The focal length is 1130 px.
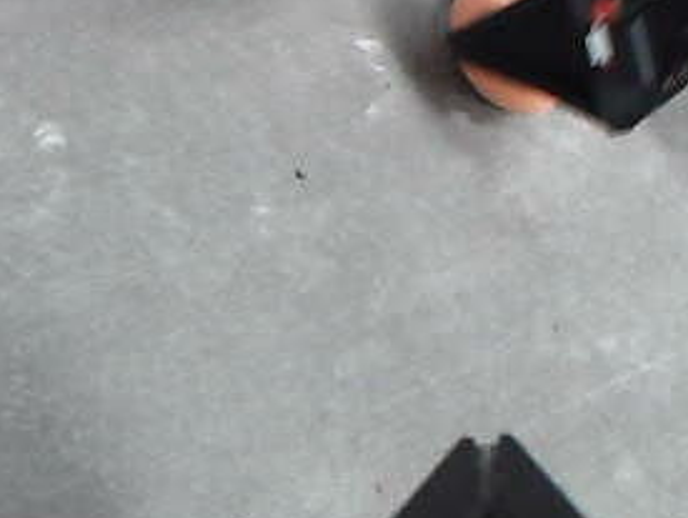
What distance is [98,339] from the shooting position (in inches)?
13.59

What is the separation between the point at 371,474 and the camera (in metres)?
0.351

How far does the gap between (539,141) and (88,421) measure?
0.202m

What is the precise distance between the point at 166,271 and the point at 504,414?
118mm

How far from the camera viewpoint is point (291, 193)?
39.0cm

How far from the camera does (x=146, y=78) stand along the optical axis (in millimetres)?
394

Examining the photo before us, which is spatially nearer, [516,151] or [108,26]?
[108,26]

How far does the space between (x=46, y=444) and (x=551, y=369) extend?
16.4cm

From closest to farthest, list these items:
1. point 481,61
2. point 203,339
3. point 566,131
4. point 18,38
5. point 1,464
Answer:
1. point 1,464
2. point 203,339
3. point 18,38
4. point 481,61
5. point 566,131

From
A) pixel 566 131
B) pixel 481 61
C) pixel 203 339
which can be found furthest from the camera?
pixel 566 131

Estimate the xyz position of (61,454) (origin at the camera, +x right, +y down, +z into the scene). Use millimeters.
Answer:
(-76, 53, 326)

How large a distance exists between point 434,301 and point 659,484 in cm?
9.8

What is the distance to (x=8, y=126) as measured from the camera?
0.369 meters

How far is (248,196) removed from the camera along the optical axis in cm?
38.5

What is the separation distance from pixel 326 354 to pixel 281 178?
65 mm

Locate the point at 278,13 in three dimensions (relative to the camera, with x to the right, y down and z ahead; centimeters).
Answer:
(-2.4, -9.2, 42.7)

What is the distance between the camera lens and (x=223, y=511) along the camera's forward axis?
1.090 feet

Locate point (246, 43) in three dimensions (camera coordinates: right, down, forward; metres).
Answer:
(-0.035, -0.078, 0.415)

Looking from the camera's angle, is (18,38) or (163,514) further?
(18,38)

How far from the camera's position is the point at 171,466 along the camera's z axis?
33.4 centimetres

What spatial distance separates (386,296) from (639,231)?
114mm

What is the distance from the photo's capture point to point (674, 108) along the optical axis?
0.472 m

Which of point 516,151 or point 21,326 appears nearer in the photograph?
point 21,326
